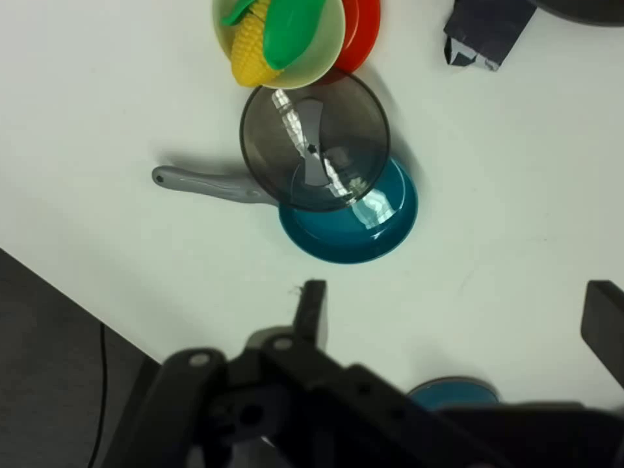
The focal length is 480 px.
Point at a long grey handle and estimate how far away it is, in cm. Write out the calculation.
Location: (210, 184)
Opposite edges: (152, 178), (264, 191)
Size in pixels = sqrt((264 - 152)^2 + (191 - 178)^2) = 113 px
Physical size ≈ 8.9 cm
Depth = focal length * physical size / size in pixels = 480 * 8.9 / 113 = 37.8 cm
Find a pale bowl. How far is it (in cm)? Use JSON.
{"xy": [334, 39], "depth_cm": 30.2}
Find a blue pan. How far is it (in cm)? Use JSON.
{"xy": [347, 243], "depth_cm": 44.3}
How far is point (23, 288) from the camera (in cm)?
106.0
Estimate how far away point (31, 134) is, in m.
0.372
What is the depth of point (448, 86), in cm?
36.7
